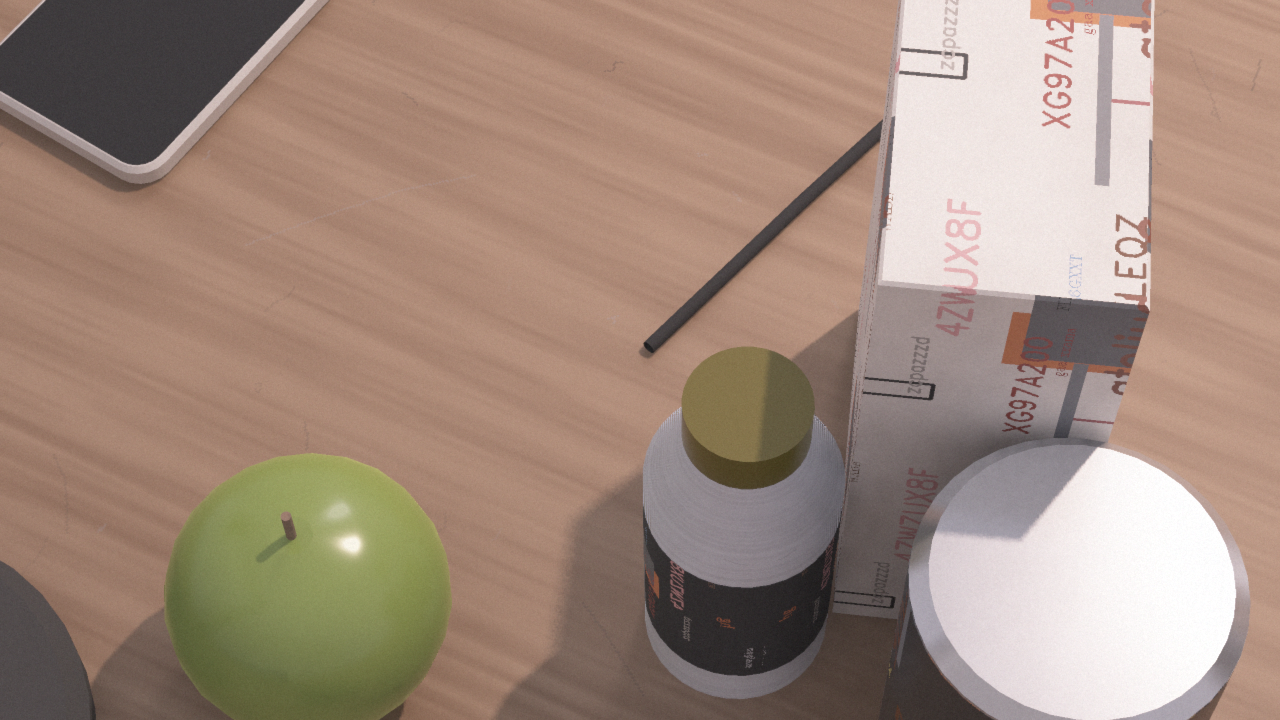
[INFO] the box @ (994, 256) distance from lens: 50.7 cm.
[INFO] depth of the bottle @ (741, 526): 55.7 cm.
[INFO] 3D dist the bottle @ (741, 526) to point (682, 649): 6.8 cm.
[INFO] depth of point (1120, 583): 52.4 cm.
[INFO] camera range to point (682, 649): 61.4 cm.
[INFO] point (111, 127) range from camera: 71.6 cm.
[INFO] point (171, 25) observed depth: 73.5 cm.
